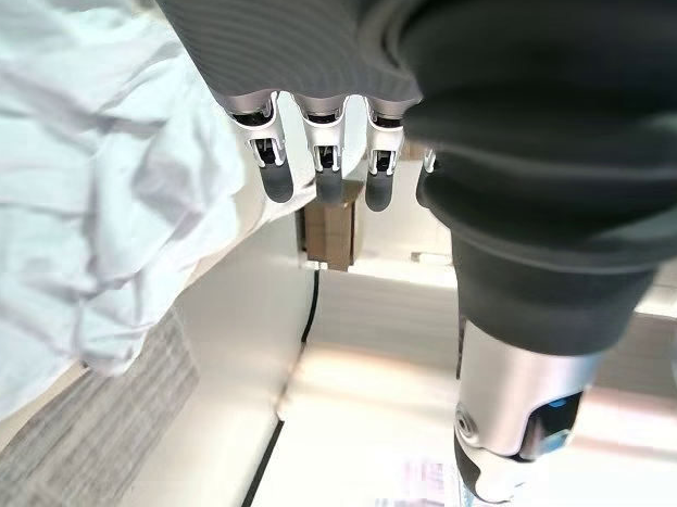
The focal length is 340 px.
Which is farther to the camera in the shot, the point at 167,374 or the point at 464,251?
the point at 167,374

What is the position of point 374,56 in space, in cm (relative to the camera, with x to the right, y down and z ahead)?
(0.7, -3.7, 6.7)

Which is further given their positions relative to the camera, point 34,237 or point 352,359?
point 352,359

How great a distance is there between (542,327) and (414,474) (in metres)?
2.185

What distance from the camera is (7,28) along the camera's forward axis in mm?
195

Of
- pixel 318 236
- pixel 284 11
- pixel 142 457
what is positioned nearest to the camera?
pixel 284 11

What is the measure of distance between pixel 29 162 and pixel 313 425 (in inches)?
84.31

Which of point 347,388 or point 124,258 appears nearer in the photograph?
point 124,258

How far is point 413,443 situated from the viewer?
1899 mm

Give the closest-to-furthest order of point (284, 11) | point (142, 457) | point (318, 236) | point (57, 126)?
1. point (284, 11)
2. point (57, 126)
3. point (142, 457)
4. point (318, 236)

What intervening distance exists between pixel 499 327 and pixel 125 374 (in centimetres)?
103.0

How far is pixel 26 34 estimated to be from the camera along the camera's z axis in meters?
0.202

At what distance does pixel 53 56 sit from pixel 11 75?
0.084 feet

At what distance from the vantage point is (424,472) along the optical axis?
6.067ft

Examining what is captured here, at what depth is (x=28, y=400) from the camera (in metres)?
0.269

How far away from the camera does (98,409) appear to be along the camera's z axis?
804mm

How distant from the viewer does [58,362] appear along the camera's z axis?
10.97 inches

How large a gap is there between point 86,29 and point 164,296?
0.687ft

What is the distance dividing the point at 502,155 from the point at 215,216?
1.119 ft

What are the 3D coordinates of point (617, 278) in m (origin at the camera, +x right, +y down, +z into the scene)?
(0.054, 0.005, 0.065)

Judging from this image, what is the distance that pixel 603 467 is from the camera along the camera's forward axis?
1.790 metres

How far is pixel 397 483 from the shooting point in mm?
1797

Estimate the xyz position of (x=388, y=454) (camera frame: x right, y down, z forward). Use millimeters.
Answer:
(294, 1194, 1931)
